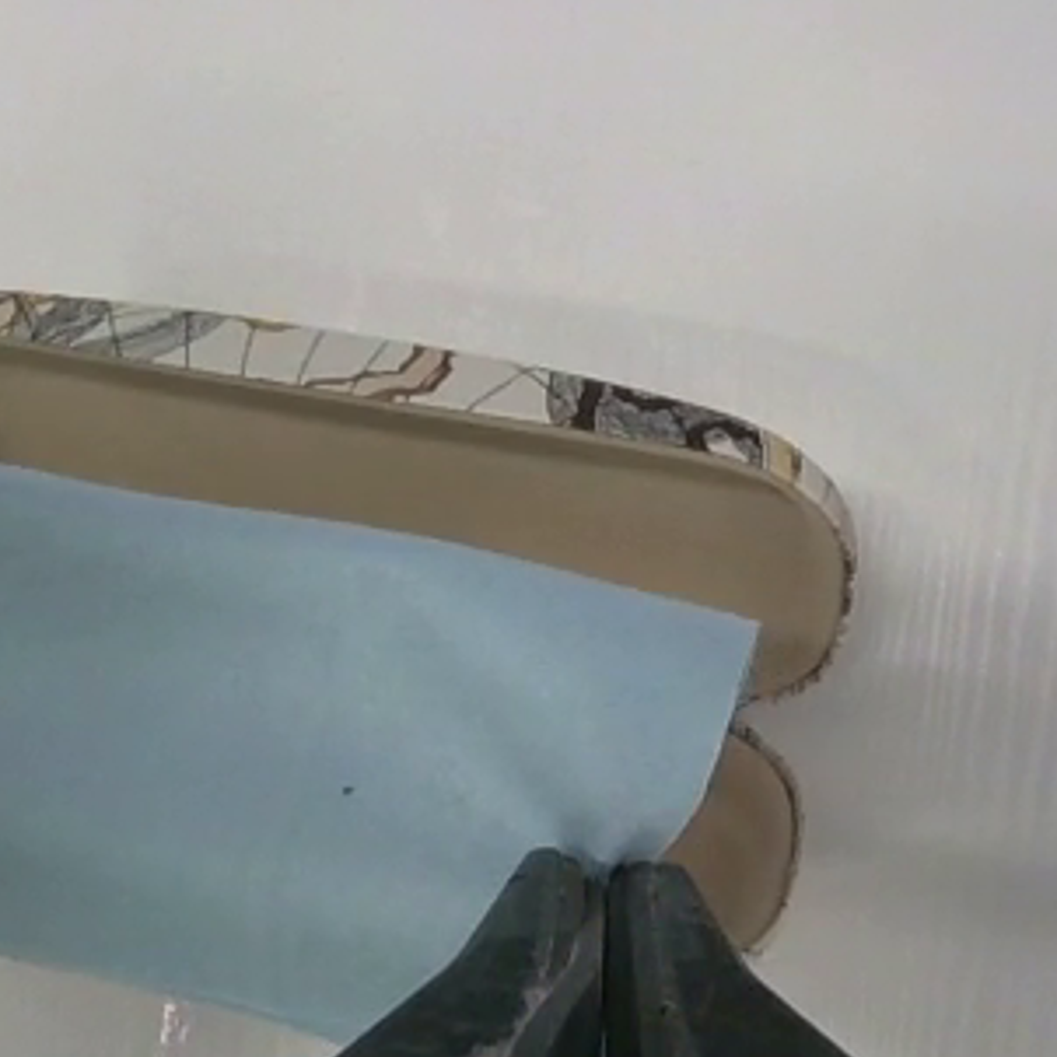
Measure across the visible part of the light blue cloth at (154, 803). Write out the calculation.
True size: about 5.8 cm
Edges: (117, 977), (218, 509)
Apparent size = sqrt((218 - 117)^2 + (977 - 509)^2) = 479 px
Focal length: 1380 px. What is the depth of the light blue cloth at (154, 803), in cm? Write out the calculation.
Depth = focal length * true size / apparent size = 1380 * 5.8 / 479 = 16.7 cm
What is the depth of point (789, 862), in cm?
20.9
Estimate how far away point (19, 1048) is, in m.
0.262
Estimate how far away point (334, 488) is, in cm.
21.3
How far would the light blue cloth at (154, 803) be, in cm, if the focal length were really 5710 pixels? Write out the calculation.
Depth = focal length * true size / apparent size = 5710 * 5.8 / 479 = 69.1 cm
